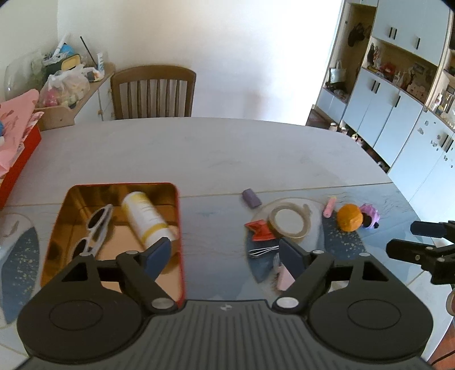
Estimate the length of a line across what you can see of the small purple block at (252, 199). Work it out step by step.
Actual span ≈ 3.8 cm
Endpoints: (244, 190), (257, 206)
Span in pixels = sqrt((257 - 244)^2 + (206 - 190)^2) = 21 px
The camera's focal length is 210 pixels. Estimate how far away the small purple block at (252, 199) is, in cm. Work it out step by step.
Distance = focal length * actual span / span in pixels = 210 * 3.8 / 21 = 38.0 cm
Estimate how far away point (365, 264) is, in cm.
7.6
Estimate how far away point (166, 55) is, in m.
0.935
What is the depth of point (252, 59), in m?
1.051
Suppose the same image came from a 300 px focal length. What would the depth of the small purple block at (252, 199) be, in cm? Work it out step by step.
Distance = focal length * actual span / span in pixels = 300 * 3.8 / 21 = 54.3 cm
